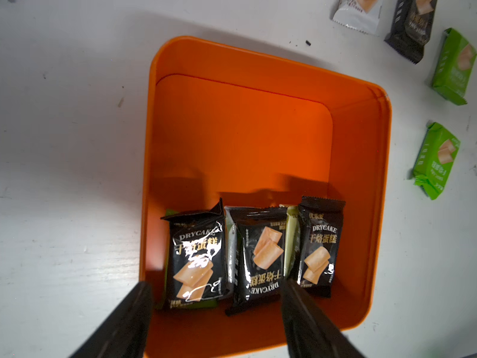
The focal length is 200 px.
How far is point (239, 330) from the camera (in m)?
0.153
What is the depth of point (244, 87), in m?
0.183
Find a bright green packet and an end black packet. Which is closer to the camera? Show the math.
Bright green packet: at (440, 148), depth ≈ 24.9 cm
End black packet: at (408, 38), depth ≈ 22.3 cm
Depths: 22.3 < 24.9
Closer: end black packet
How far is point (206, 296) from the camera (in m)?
0.151
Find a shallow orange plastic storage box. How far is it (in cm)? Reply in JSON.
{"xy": [267, 129], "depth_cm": 19.2}
